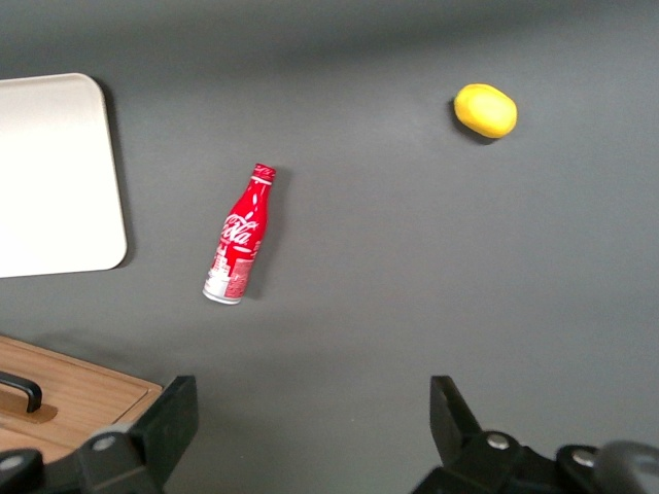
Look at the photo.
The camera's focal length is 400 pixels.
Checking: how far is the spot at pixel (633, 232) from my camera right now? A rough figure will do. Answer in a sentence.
The depth is 0.54m.
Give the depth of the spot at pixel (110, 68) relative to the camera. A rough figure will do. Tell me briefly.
0.54m or so.
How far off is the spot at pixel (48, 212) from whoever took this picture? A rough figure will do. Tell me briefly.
0.56m, roughly.
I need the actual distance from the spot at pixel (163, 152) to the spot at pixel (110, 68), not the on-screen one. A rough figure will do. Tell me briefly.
Roughly 0.13m in a straight line.
